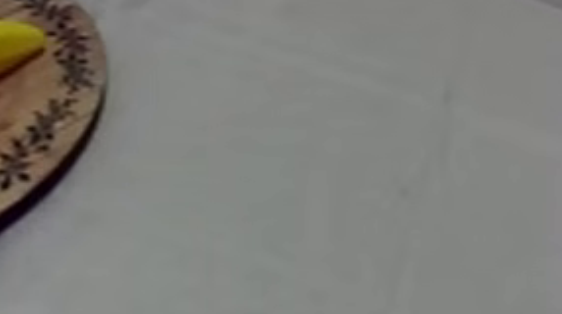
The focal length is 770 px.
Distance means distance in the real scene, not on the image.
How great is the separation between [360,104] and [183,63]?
0.11 m

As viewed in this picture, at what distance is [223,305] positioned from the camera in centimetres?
32.6

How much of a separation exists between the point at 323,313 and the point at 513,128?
0.660 feet

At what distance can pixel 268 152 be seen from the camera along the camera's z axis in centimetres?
40.6

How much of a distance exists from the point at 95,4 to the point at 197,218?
0.656 ft

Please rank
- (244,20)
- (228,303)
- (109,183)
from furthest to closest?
(244,20) → (109,183) → (228,303)

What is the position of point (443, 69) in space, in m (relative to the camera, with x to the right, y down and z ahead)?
(0.106, -0.059, 0.497)

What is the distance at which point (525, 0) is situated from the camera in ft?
1.98

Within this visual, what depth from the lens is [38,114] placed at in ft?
1.27

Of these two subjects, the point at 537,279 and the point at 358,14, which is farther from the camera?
the point at 358,14

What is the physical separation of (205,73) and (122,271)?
0.520 feet

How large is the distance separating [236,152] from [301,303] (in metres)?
0.10

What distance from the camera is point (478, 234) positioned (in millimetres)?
385

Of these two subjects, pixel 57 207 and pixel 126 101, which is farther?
pixel 126 101

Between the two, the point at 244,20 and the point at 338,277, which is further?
the point at 244,20

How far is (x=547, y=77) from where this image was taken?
1.698 feet

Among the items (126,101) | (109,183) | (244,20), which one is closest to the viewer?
(109,183)

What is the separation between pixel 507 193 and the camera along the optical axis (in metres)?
0.41

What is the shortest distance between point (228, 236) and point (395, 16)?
25.6 cm

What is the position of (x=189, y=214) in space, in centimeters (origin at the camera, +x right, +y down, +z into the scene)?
(-4.4, 2.7, 36.4)

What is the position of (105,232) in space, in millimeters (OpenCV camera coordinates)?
(-82, 34, 347)

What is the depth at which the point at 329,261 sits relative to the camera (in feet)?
1.16

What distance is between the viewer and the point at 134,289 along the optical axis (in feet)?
1.06
